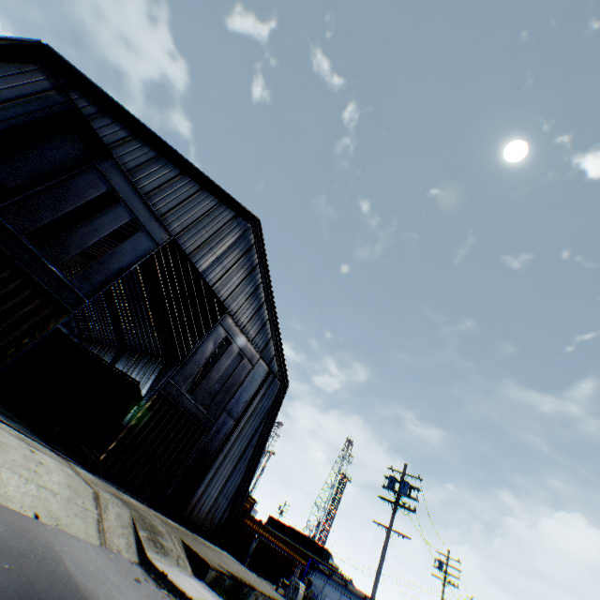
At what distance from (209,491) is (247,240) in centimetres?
1649

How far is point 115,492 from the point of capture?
12.9 m

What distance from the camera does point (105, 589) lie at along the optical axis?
248 inches

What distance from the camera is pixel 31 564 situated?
5.37 meters

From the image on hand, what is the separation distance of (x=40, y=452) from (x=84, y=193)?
10.6m

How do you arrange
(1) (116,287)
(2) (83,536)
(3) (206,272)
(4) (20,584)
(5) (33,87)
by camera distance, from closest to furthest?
(4) (20,584), (2) (83,536), (5) (33,87), (3) (206,272), (1) (116,287)

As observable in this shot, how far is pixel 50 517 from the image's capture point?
7797 millimetres

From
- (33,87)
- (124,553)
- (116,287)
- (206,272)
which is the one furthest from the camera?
(116,287)

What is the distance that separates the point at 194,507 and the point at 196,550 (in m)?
6.44

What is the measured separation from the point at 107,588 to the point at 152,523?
20.3 feet

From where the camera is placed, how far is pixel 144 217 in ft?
51.1

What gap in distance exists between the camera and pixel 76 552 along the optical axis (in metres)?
7.05

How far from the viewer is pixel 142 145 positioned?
1567 cm

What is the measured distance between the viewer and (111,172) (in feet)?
47.0

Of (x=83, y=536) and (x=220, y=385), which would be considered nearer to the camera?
(x=83, y=536)

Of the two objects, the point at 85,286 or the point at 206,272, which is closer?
the point at 85,286

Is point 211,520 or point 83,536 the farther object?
point 211,520

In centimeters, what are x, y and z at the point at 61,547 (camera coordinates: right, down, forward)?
(-542, 561, 682)

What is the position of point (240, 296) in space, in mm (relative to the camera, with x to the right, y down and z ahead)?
(-4124, -227, 20781)

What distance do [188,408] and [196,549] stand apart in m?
6.81

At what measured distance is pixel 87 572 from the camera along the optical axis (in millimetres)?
6484

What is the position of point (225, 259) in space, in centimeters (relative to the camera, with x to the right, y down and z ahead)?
(-492, -269, 1980)

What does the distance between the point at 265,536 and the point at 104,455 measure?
17248mm
